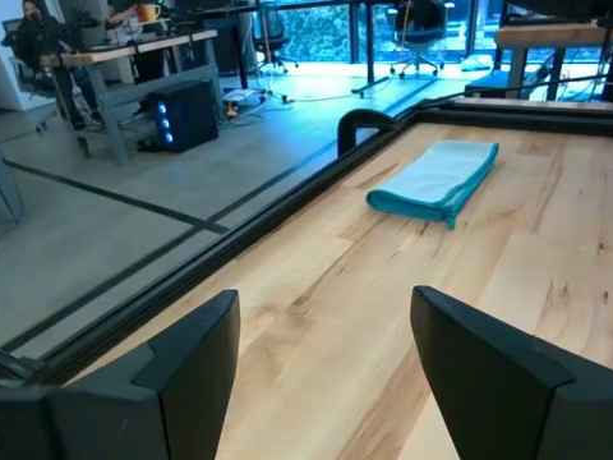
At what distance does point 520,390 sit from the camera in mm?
66

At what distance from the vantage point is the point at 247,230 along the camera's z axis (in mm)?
449

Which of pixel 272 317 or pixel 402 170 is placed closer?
pixel 272 317

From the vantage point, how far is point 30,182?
10.258 feet

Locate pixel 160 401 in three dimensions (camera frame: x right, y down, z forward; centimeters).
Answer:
(-2.1, 2.4, 5.6)

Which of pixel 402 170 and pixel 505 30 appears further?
pixel 505 30

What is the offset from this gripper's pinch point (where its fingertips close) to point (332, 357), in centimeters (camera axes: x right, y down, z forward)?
(1.4, 7.3, 19.3)

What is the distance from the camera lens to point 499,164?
1.884ft

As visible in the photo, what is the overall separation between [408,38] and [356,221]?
15.162 ft

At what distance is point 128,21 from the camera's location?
3.24 m

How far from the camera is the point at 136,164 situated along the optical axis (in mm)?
3239

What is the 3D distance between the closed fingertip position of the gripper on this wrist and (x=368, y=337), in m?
0.22

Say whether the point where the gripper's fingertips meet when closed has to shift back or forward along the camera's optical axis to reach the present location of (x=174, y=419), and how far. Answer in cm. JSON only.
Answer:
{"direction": "back", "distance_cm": 4.8}

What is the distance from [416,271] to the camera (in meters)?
0.38

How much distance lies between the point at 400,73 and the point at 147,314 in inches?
202.37

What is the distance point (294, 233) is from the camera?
0.46 metres

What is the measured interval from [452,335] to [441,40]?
5.05 m

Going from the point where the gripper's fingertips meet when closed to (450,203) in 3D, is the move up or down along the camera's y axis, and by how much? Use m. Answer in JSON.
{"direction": "up", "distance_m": 0.048}

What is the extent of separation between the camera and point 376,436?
0.25 metres

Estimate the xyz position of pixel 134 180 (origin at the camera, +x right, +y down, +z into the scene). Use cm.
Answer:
(-124.8, -35.6, 293.7)

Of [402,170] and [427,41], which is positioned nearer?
[402,170]

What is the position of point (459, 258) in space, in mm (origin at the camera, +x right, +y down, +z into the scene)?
(142, 27, 394)

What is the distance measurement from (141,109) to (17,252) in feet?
6.12

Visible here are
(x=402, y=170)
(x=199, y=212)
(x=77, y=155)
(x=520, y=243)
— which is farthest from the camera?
(x=77, y=155)

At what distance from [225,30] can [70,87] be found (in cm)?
186.8

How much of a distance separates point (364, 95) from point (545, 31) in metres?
2.70

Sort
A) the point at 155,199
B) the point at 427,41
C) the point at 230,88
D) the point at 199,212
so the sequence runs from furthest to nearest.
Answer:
the point at 230,88 → the point at 427,41 → the point at 155,199 → the point at 199,212
